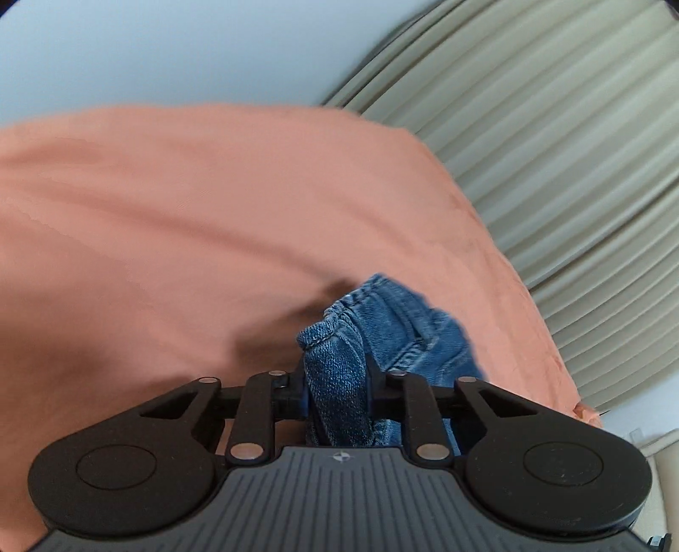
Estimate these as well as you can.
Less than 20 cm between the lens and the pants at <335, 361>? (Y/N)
Y

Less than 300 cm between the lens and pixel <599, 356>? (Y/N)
Y

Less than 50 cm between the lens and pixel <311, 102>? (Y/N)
N

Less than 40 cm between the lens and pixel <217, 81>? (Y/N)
N

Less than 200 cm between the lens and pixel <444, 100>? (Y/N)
Y

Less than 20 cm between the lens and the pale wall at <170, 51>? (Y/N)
N

